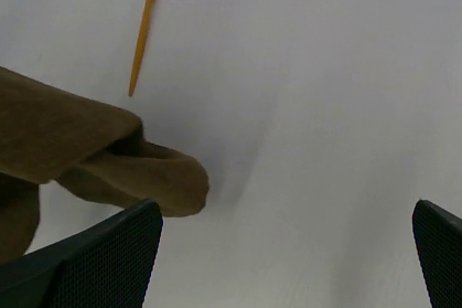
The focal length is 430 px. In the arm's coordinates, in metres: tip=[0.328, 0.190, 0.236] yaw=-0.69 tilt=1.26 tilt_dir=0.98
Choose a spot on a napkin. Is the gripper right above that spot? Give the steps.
Napkin: at (13, 134)
Spot straight below the gripper: (374, 272)
Gap right in the picture ≈ -0.149 m
Gap up in the picture ≈ 0.052 m
Picture right, in the arm's axes = (cos(yaw), sin(yaw)) = (cos(-0.69), sin(-0.69)) = (0.771, -0.637)
Picture up, in the arm's axes = (-sin(yaw), cos(yaw)) = (0.637, 0.771)
Move = gap right × picture right + gap up × picture up = -0.149 × (0.771, -0.637) + 0.052 × (0.637, 0.771) = (-0.082, 0.135) m
Goal = tip + move = (0.328, 0.190) + (-0.082, 0.135) = (0.246, 0.325) m
Length of the move = √((-0.082)² + 0.135²) = 0.158 m
Lined up (within 0.02 m)? 0.158 ≥ 0.02, so no
